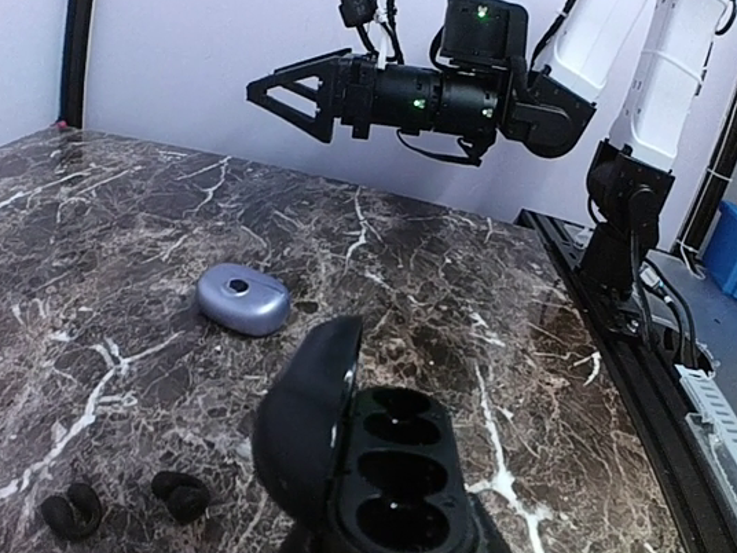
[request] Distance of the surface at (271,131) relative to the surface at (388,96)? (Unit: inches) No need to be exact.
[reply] 12 inches
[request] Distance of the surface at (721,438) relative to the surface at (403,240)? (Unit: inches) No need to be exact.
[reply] 13 inches
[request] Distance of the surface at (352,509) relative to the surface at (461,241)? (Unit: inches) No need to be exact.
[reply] 18 inches
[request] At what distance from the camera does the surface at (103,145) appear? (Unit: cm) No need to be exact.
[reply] 53 centimetres
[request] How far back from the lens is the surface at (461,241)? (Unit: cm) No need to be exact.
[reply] 50 centimetres
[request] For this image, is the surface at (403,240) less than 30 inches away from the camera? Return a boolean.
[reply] true
